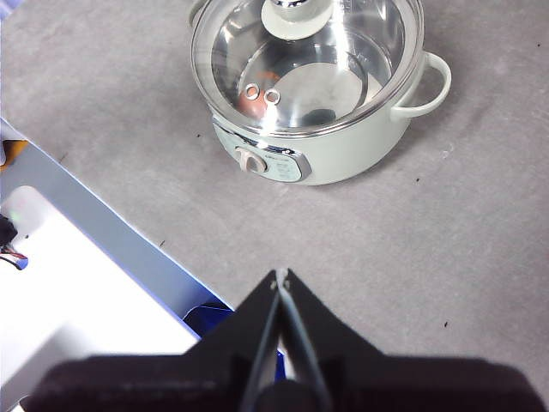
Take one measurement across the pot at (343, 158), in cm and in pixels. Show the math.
Physical span ~ 24.4 cm
Edges: (202, 92), (448, 92)
Apparent span = 448 - 202 = 246 px
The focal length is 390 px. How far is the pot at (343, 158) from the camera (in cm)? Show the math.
Depth = focal length * physical span / apparent span = 390 * 24.4 / 246 = 38.7 cm
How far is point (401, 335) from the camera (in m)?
0.414
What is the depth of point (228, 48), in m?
0.461
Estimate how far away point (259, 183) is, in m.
0.504
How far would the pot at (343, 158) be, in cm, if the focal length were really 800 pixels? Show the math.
Depth = focal length * physical span / apparent span = 800 * 24.4 / 246 = 79.3 cm
